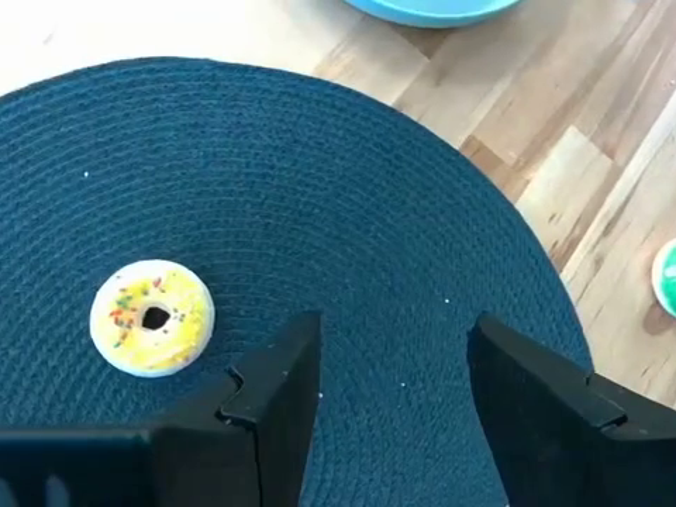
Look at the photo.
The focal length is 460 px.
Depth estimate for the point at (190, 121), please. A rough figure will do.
23 centimeters
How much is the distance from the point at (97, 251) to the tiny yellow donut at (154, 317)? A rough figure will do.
4 centimeters
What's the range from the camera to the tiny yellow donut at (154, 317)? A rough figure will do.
21 centimeters
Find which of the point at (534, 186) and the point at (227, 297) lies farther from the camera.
the point at (534, 186)
